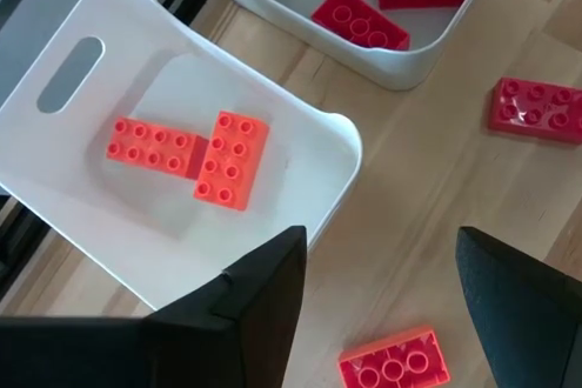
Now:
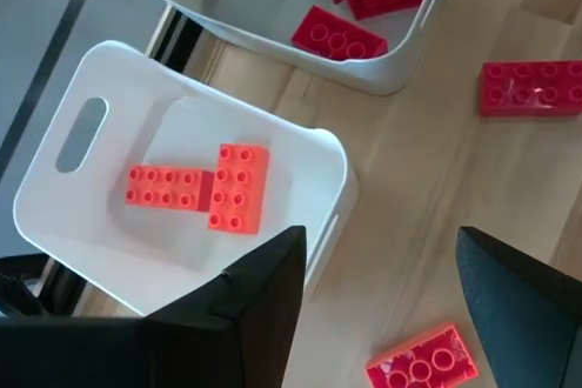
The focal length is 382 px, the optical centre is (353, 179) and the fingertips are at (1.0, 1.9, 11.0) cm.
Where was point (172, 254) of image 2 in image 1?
[149, 218]
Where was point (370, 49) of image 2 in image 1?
[393, 42]
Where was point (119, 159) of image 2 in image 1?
[105, 107]
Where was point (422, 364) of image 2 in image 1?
[396, 364]
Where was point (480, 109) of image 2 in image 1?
[489, 122]
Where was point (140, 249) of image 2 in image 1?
[115, 207]
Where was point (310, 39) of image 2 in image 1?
[332, 19]
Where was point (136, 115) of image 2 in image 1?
[132, 64]
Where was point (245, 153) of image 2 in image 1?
[246, 125]
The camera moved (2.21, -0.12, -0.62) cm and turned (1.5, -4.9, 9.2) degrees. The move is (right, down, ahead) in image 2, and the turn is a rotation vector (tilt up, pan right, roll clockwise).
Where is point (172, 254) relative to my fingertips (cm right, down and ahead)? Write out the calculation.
In image 1: (149, 218)
Lens distortion: small
Corrected for the turn = (149, 218) rotated by (-1.5, 4.9, -9.2) degrees = (198, 255)
Parallax in x = 198 - 172 = 26 px
Pixels from centre = 198 - 353 = -155 px
Depth = (focal length · move right - pixels from centre · move ahead) / parallax = (382 · 2.21 - (-155) · (-0.62)) / 26 = (844.22 - 96.1) / 26 = 748.12 / 26 = 28.8 cm
Right of the camera = (x - centre x) · depth / focal length = (172 - 353) · 28.8 / 382 = -13.6 cm
Down from the camera = (y - centre y) · depth / focal length = (254 - 179) · 28.8 / 382 = 5.7 cm
From the fingertips = (right, down, depth) - fingertips = (-13.6, 5.7, 28.8) - (1.0, 1.9, 11.0) = (-14.6, 3.8, 17.8) cm
Would the fingertips close on that exact spot? no
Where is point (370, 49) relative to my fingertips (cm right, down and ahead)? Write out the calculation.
In image 1: (393, 42)
Lens distortion: small
Corrected for the turn = (393, 42) rotated by (-1.5, 4.9, -9.2) degrees = (404, 45)
Parallax in x = 404 - 370 = 34 px
Pixels from centre = 404 - 353 = 51 px
Depth = (focal length · move right - pixels from centre · move ahead) / parallax = (382 · 2.21 - 51 · (-0.62)) / 34 = (844.22 - (-31.62)) / 34 = 875.84 / 34 = 25.8 cm
Right of the camera = (x - centre x) · depth / focal length = (370 - 353) · 25.8 / 382 = 1.1 cm
Down from the camera = (y - centre y) · depth / focal length = (49 - 179) · 25.8 / 382 = -8.8 cm
From the fingertips = (right, down, depth) - fingertips = (1.1, -8.8, 25.8) - (1.0, 1.9, 11.0) = (0.1, -10.7, 14.8) cm
Would the fingertips close on that exact spot? no
